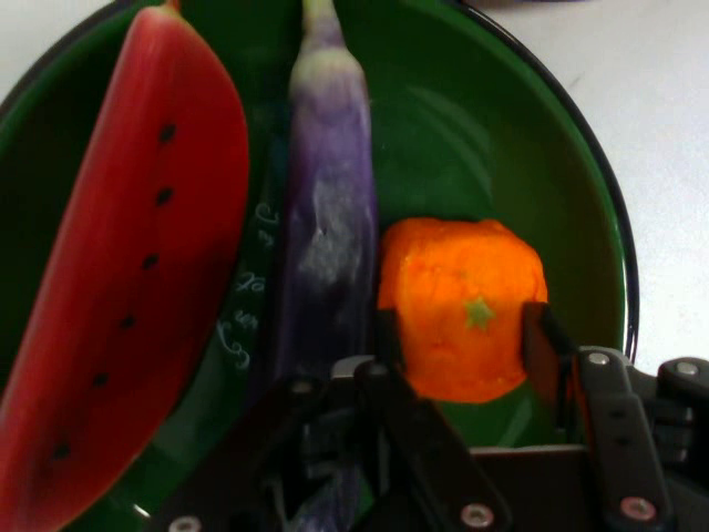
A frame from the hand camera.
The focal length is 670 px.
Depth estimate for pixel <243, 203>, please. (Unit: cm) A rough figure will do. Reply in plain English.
It's about 21 centimetres away.

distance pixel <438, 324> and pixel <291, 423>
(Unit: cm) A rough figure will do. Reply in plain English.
approx 8 centimetres

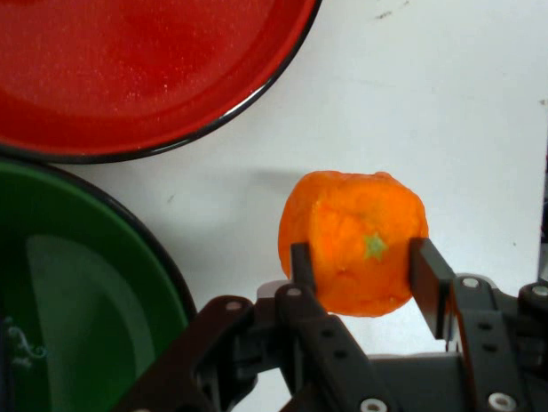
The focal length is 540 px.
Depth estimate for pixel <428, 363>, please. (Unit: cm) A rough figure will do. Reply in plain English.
It's about 11 centimetres away.

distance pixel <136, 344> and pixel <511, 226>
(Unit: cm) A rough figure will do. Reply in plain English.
approx 21 centimetres

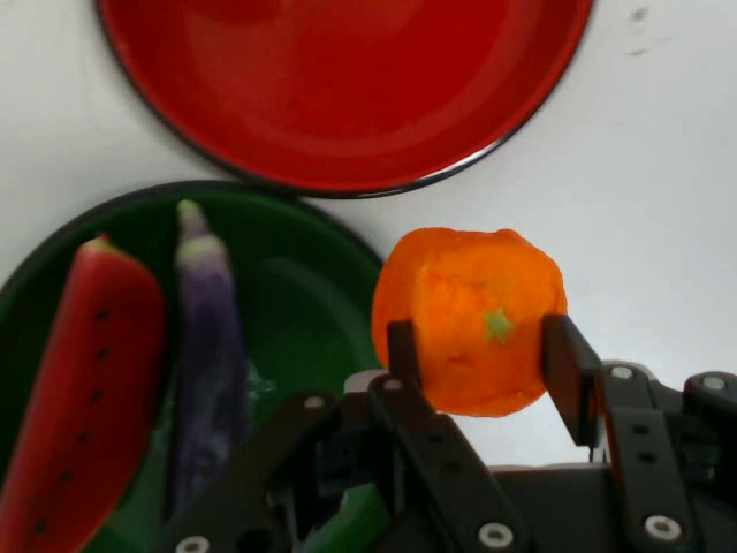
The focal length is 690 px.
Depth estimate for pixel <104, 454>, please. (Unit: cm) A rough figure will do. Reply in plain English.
It's about 30 centimetres away.

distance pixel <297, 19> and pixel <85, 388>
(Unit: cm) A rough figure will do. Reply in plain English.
approx 20 centimetres

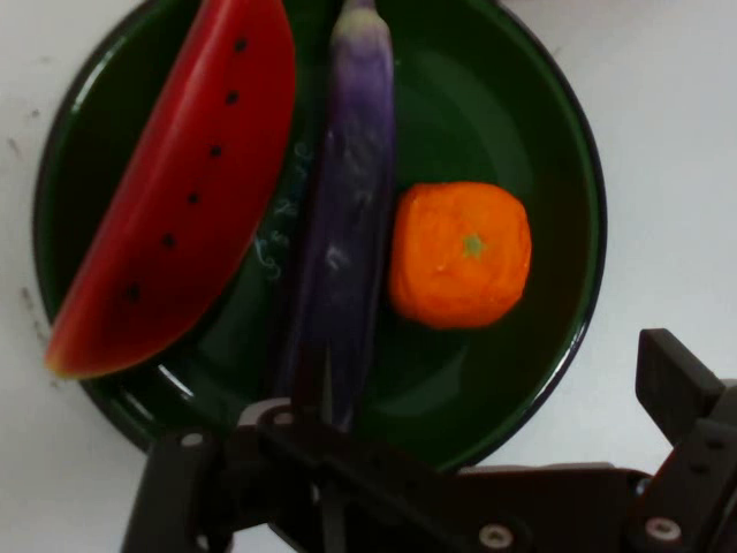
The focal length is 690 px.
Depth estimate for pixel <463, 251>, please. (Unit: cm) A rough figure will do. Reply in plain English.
It's about 25 centimetres away.

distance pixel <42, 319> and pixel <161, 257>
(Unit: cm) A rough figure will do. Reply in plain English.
approx 9 centimetres

